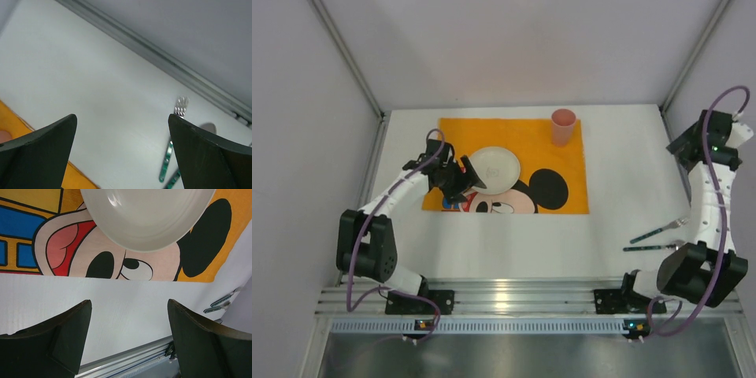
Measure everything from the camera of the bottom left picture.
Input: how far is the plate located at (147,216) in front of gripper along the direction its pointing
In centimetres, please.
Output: Around 12.5 centimetres to go.
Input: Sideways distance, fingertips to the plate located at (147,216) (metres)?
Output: About 0.025 metres right, I think.
